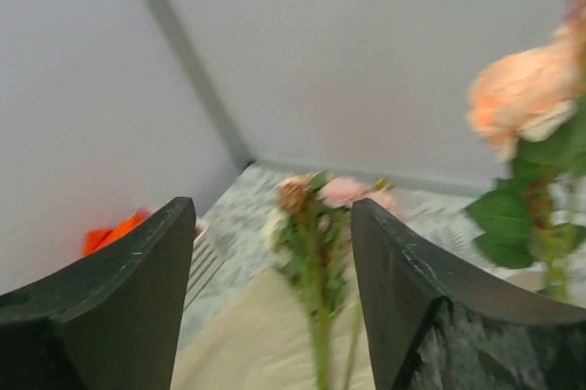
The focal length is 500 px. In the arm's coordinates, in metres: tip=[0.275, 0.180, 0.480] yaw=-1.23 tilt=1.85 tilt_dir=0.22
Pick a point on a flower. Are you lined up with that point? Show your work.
Flower: pixel (523, 91)
Spot straight below the gripper: below the picture
Offset right in the picture ≈ 0.108 m
Offset up in the picture ≈ 0.108 m
Picture right, in the arm's axes = (cos(yaw), sin(yaw)) = (cos(-1.23), sin(-1.23)) = (0.334, -0.942)
Picture up, in the arm's axes = (-sin(yaw), cos(yaw)) = (0.942, 0.334)
Move = offset right * picture right + offset up * picture up = 0.108 * (0.334, -0.942) + 0.108 * (0.942, 0.334) = (0.138, -0.066) m
Target = tip + move = (0.275, 0.180) + (0.138, -0.066) = (0.413, 0.114) m
Distance to move = sqrt(0.138^2 + (-0.066)^2) = 0.153 m
Lined up (within 0.02 m)? 0.153 >= 0.02, so no
